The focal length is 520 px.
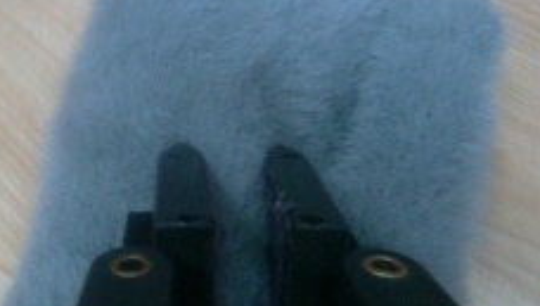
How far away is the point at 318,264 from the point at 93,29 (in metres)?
0.090

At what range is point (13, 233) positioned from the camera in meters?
0.116

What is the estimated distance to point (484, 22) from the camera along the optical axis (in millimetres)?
134

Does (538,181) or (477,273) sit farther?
(538,181)

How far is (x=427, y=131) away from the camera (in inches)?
4.43

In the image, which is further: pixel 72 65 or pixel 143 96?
pixel 72 65

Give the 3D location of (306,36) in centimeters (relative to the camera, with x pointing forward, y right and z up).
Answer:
(12.4, 0.8, 2.7)

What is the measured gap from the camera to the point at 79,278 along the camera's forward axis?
0.089m

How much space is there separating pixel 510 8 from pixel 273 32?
80 mm

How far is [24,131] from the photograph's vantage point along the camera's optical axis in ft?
0.427

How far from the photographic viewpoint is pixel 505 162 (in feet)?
0.437

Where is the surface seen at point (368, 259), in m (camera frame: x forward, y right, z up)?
(0.075, 0.013, -0.015)

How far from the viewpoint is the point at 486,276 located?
0.390ft

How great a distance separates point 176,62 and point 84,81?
0.073 feet

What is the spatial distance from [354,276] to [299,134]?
0.046 m

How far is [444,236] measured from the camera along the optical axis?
0.103 meters

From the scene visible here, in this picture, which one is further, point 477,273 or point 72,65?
point 72,65

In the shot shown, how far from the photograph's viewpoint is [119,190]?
0.098 metres

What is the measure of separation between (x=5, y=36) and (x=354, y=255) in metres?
0.125

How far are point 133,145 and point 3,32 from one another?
0.247 feet

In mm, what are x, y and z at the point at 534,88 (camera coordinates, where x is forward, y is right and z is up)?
(150, 68, 17)
